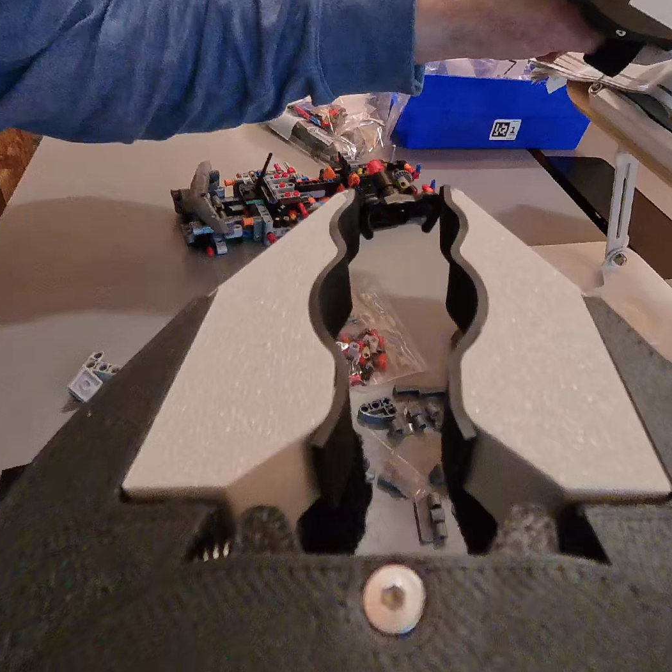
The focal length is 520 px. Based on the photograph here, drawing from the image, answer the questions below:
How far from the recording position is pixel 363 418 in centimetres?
35.1

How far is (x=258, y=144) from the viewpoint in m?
0.592

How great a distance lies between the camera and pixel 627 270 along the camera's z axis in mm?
479

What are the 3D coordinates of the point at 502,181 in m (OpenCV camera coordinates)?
(0.207, -0.193, 0.590)

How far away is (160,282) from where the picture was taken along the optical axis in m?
0.426

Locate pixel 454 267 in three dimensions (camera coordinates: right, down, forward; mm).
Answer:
(24, -15, 101)

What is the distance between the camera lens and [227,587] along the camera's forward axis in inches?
2.24

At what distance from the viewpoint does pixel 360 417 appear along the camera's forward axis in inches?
13.91

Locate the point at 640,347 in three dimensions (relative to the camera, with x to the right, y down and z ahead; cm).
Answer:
(5.0, 0.1, 7.9)

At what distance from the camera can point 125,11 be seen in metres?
0.318

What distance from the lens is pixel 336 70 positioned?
33.4 cm

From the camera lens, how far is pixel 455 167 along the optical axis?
1.969 feet
